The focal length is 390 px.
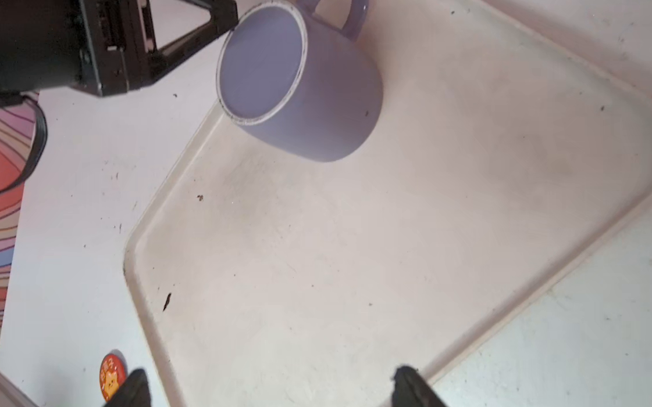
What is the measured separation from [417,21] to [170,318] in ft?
1.060

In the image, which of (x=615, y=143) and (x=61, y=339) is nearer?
(x=615, y=143)

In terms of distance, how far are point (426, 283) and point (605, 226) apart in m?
0.092

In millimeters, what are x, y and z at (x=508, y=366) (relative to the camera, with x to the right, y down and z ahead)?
(93, 79, 233)

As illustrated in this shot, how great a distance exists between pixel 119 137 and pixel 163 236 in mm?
161

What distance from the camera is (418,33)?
10.60 inches

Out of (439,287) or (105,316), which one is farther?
(105,316)

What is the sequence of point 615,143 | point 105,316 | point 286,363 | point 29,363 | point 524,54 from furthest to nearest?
point 29,363 → point 105,316 → point 286,363 → point 524,54 → point 615,143

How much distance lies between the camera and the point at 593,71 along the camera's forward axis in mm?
215

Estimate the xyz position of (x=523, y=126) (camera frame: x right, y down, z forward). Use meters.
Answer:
(0.107, -0.042, 0.236)

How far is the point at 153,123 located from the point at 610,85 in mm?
402

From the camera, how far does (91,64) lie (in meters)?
0.159

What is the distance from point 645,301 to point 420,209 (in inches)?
4.21

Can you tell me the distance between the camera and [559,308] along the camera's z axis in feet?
0.735

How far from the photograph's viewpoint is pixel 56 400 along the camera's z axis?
47.0cm

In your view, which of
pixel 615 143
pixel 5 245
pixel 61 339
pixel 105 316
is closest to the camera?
pixel 615 143

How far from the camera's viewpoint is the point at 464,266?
24.6 centimetres

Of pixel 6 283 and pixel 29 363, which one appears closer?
pixel 29 363

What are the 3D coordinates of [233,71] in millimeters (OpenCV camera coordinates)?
(-62, -81, 242)

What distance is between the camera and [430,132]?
26.1 cm

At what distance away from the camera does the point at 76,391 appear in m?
0.448

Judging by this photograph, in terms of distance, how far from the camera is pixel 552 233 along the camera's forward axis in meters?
0.225

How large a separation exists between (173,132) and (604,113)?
0.359 meters
